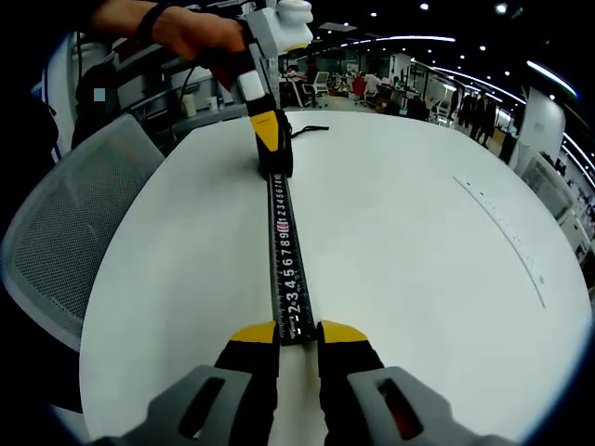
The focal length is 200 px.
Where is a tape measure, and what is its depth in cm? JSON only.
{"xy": [292, 307], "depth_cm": 11.9}
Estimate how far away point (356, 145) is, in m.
0.352
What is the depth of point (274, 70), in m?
0.764
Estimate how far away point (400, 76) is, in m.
3.623
